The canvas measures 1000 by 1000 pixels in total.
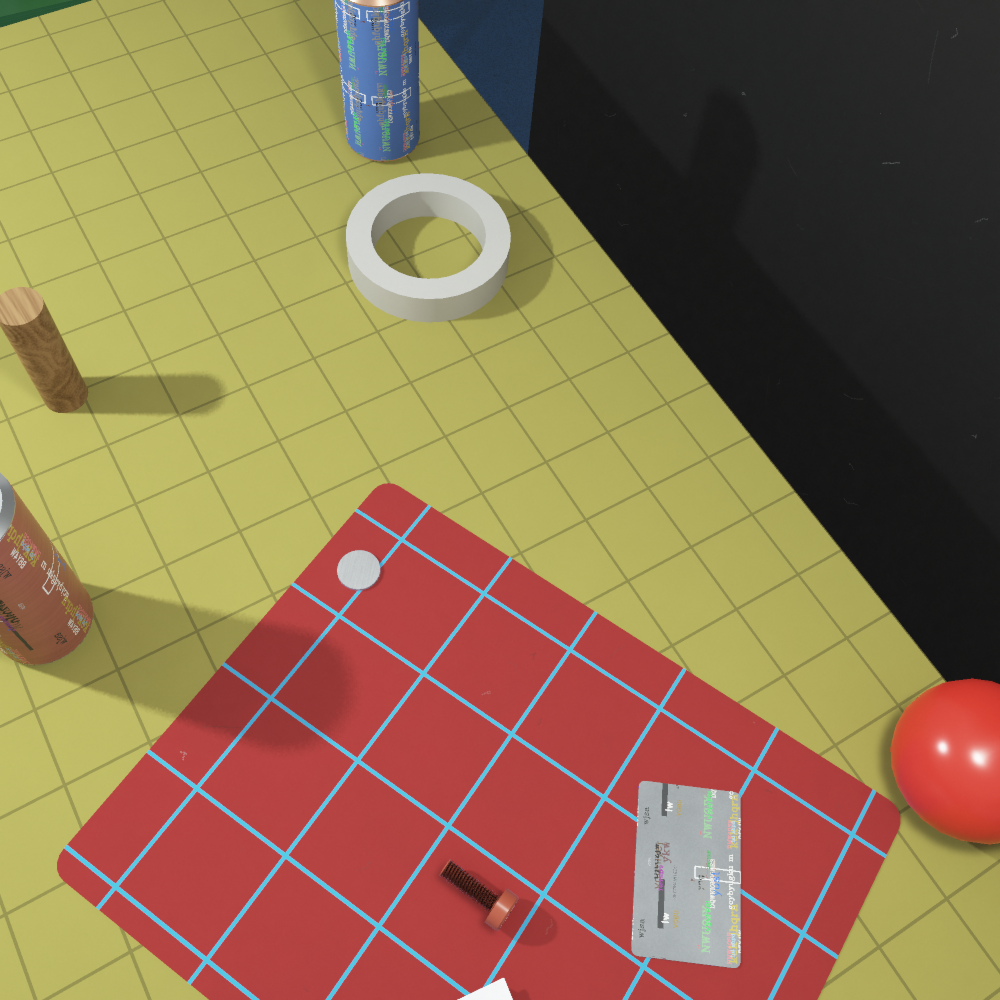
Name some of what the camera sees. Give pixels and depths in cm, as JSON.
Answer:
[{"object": "cylinder", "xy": [41, 349], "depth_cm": 59.4}, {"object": "card", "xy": [687, 875], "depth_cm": 53.9}]

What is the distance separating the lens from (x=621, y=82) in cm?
102.7

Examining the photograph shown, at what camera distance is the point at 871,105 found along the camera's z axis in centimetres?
75.9

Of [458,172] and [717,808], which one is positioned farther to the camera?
[458,172]

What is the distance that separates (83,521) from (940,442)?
64.1 cm

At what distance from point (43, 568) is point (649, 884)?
13.28 inches

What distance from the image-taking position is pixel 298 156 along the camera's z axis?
760 millimetres

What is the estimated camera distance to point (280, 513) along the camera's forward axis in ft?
2.049

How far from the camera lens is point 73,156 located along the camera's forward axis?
0.748 meters

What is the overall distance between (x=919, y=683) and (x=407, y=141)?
49.2cm

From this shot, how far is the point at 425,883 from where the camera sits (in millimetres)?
531

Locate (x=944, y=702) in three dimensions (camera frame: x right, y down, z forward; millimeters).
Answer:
(221, 101, 526)

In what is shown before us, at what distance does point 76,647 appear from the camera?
574 millimetres

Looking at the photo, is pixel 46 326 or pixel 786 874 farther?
pixel 46 326

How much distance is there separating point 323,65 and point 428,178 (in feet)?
0.530

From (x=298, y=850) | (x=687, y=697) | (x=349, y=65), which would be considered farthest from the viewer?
(x=349, y=65)

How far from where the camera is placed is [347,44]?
679 millimetres

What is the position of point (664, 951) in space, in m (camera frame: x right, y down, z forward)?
(0.081, 0.222, 0.521)
